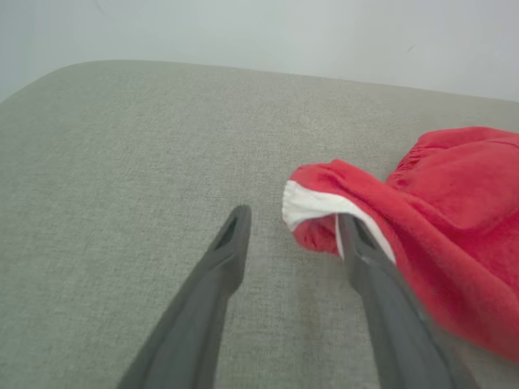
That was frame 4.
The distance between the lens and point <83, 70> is 0.356 m.
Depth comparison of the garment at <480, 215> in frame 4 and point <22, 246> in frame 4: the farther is point <22, 246> in frame 4.
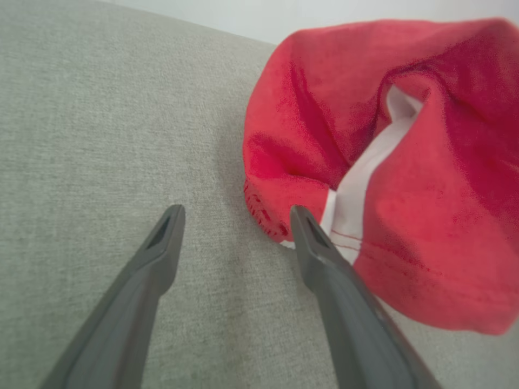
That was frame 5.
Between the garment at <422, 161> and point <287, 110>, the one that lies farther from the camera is point <287, 110>.
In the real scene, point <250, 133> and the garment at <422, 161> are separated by 0.072 m, point to point.
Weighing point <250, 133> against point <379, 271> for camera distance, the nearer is point <379, 271>.
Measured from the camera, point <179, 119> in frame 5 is 0.166 m away.
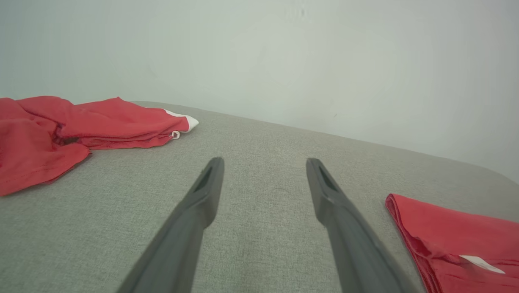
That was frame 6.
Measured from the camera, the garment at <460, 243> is 0.215 m away.
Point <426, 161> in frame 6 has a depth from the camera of 0.442 m.
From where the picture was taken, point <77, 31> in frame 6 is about 0.557 m away.
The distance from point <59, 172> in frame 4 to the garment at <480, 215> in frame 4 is 0.282 m.
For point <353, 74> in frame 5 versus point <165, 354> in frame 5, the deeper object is point <353, 74> in frame 5.
